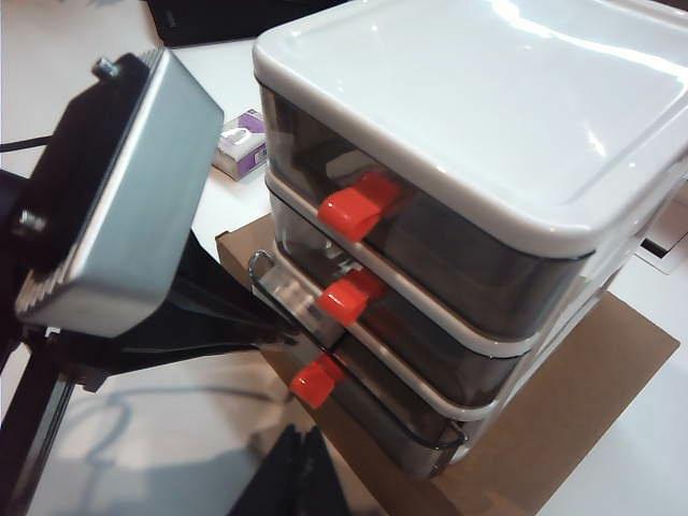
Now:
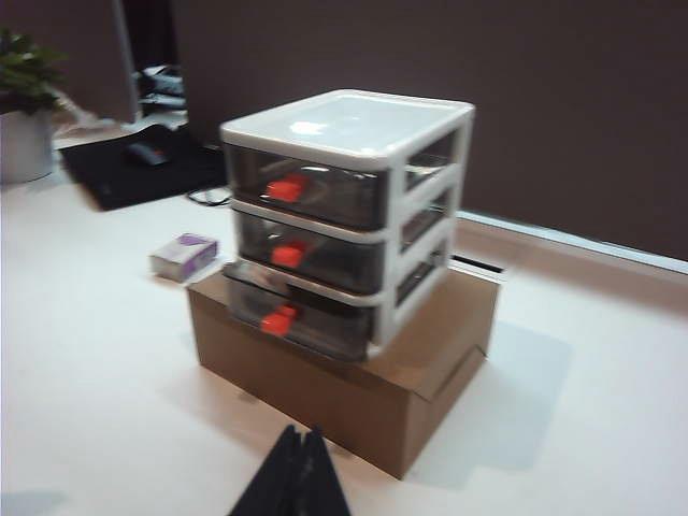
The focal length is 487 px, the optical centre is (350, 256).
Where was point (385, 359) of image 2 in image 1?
[470, 469]
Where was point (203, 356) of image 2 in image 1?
hidden
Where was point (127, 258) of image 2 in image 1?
hidden
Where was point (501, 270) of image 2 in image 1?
[665, 253]
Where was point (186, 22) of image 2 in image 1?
out of view
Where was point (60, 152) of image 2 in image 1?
out of view
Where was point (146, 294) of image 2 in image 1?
hidden
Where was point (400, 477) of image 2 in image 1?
out of view
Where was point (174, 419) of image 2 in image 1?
[186, 402]
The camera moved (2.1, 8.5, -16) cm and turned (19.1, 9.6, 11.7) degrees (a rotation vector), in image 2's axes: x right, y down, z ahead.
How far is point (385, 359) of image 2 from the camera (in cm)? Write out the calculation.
Same point in image 1: (470, 469)
Lens distortion: small
Without the rotation = (470, 469) rotated by (-19.1, -9.6, -11.7) degrees = (470, 661)
Disparity in y = 661 - 359 = 302 px
Pixels from centre = 661 - 256 = 405 px
Depth = (focal length * move down - pixels from centre * move ahead) / disparity = (487 * 8.5 - 405 * (-16)) / 302 = (4139.5 - (-6480)) / 302 = 10619.5 / 302 = 35.2 cm
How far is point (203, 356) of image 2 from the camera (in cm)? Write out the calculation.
Same point in image 1: hidden, so can't triangulate
Depth by eye: about 47.0 cm
